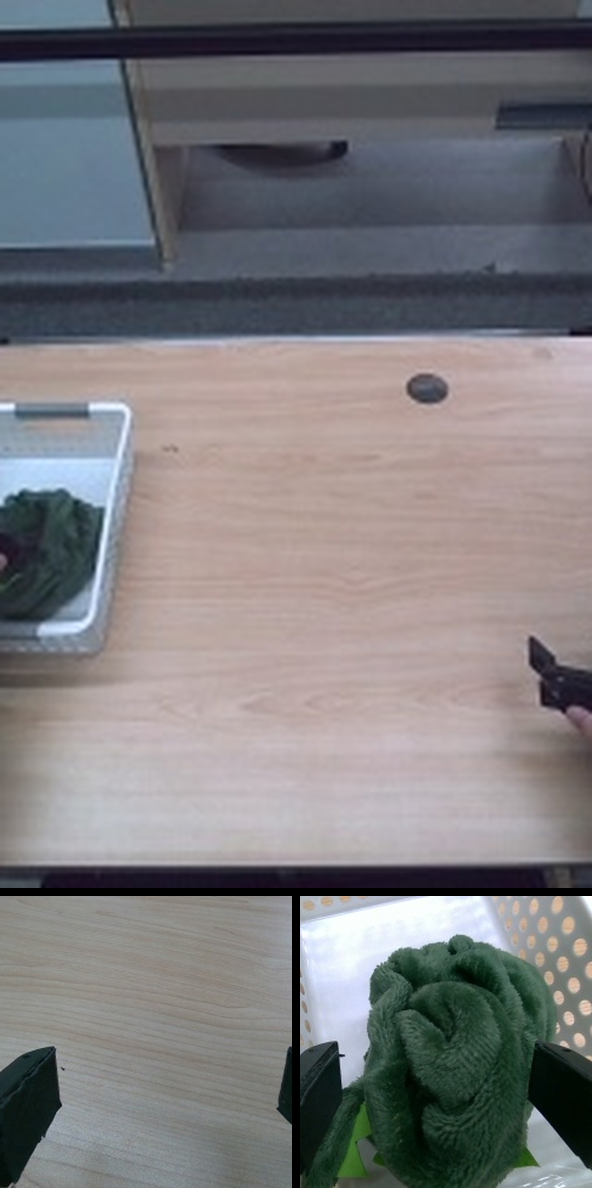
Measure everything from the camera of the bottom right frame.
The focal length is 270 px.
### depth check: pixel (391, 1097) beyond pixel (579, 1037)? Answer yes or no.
No.

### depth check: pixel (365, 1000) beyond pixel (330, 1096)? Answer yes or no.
Yes.

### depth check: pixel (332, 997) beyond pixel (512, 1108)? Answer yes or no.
Yes.

